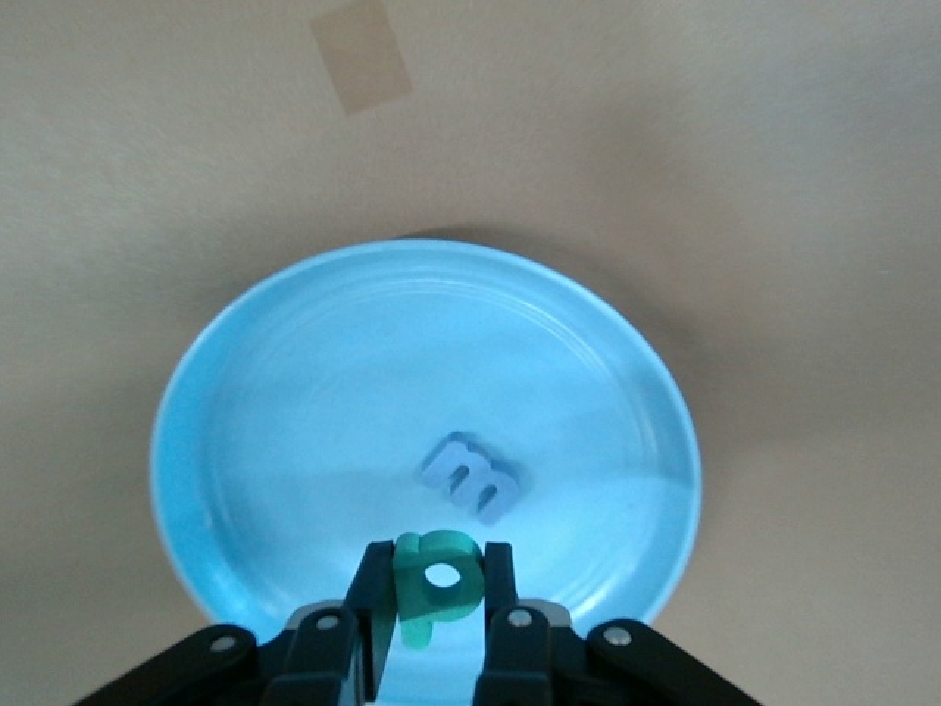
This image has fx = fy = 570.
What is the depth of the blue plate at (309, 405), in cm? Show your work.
True span ≈ 18.8 cm
Edges: (154, 444), (693, 432)
Span in pixels = √((693 - 154)² + (444 - 432)²) = 539 px
Depth = focal length · true span / span in pixels = 570 · 18.8 / 539 = 19.9 cm
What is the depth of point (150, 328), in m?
0.21
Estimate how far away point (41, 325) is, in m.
0.21
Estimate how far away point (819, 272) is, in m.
0.20
